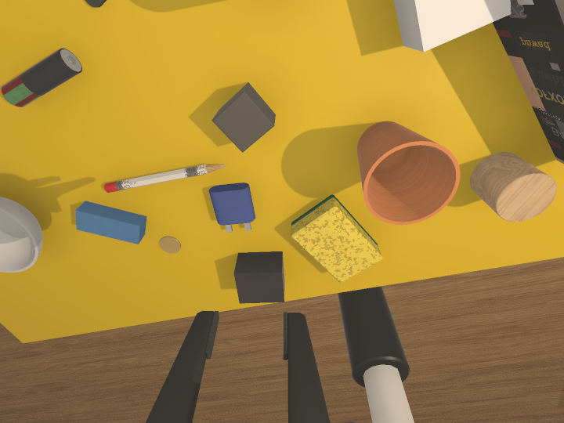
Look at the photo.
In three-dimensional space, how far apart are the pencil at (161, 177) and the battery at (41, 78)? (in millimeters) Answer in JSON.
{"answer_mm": 125}
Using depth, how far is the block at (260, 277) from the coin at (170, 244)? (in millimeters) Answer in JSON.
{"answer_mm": 119}
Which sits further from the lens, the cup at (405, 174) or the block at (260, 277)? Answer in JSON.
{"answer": "block"}
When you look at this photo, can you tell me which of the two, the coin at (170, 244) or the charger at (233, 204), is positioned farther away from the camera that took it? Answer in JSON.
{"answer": "coin"}
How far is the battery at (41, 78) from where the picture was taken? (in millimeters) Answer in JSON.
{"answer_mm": 266}
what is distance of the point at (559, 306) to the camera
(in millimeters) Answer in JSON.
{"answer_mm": 1325}
